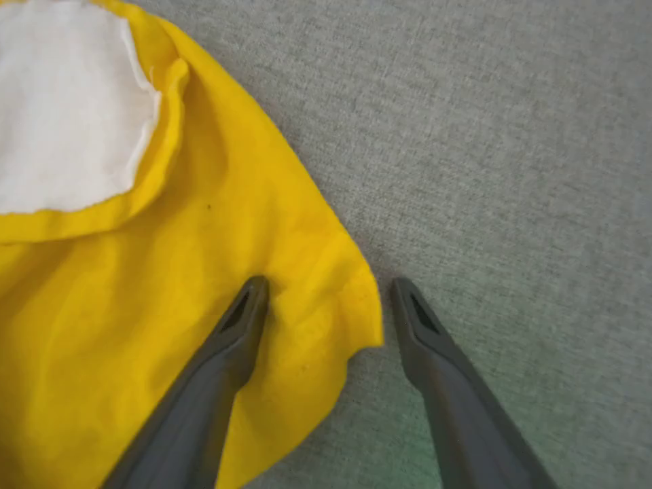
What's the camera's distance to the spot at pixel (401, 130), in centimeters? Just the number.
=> 10.8
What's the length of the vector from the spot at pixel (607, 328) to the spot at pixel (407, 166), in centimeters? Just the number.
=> 7.8
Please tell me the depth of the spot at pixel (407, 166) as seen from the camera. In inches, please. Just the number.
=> 4.2
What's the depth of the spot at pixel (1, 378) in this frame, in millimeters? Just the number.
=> 89
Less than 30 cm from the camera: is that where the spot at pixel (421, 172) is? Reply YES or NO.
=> YES.
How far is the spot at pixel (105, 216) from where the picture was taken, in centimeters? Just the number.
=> 8.7
